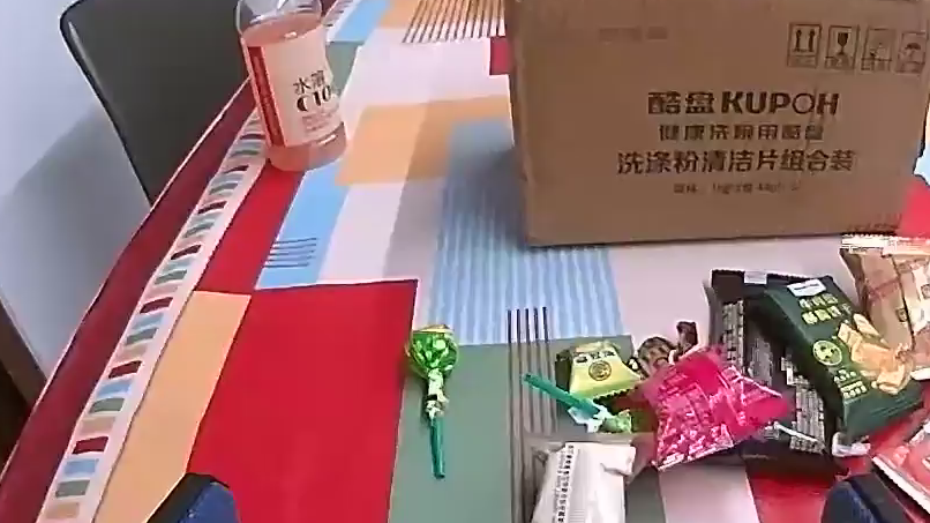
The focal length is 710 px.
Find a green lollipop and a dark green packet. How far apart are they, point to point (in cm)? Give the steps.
Green lollipop: pixel (437, 378), depth ≈ 31.8 cm
Dark green packet: pixel (833, 355), depth ≈ 29.3 cm
Difference in the image plane ≈ 17.6 cm
Depth difference = 31.8 - 29.3 = 2.5 cm
Distance = sqrt(difference in the image plane^2 + depth difference^2) = sqrt(17.6^2 + 2.5^2) = 17.8 cm
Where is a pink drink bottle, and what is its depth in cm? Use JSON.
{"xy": [291, 49], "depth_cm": 45.3}
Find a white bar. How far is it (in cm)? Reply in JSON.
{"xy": [579, 516], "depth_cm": 24.1}
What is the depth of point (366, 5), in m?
0.841
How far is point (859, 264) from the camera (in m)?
0.335
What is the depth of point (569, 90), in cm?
34.1
